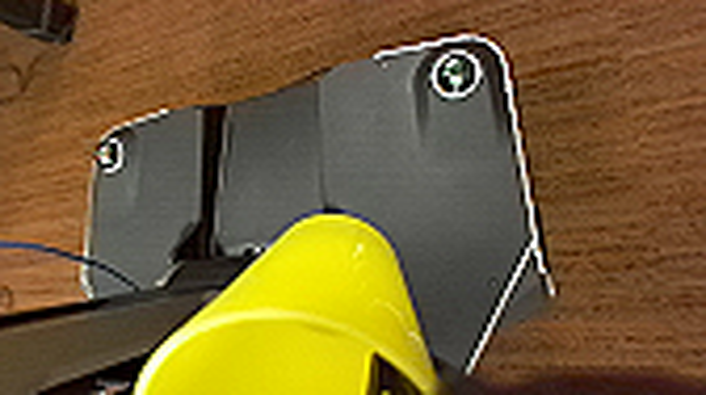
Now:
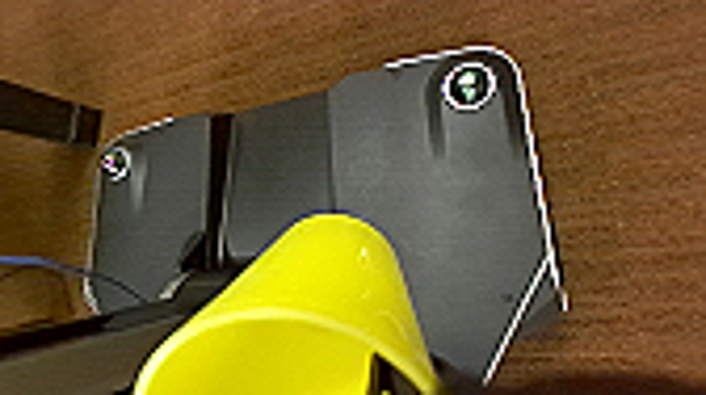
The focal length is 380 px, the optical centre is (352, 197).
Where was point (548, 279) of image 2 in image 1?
[531, 266]
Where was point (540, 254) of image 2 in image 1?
[523, 241]
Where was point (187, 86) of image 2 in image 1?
[179, 76]
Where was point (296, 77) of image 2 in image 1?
[287, 68]
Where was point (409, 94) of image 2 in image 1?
[398, 83]
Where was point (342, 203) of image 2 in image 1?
[333, 192]
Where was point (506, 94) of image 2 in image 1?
[491, 79]
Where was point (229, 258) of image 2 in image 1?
[221, 246]
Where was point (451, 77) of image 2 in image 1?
[438, 65]
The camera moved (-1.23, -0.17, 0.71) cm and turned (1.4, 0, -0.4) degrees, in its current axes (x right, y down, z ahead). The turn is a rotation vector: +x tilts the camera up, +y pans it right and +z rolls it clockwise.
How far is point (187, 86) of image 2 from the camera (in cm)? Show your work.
In image 1: (179, 76)
Lens distortion: small
Without the rotation = (179, 76) rotated by (-1.4, 0, 0.4) degrees = (181, 85)
Shift in x = 181 − 187 = -6 px, too small to triangulate
Estimated depth ≈ 75.1 cm
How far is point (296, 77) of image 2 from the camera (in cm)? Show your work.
In image 1: (287, 68)
Lens distortion: small
Without the rotation = (287, 68) rotated by (-1.4, 0, 0.4) degrees = (288, 78)
Shift in x = 288 − 296 = -8 px, too small to triangulate
Estimated depth ≈ 64.2 cm
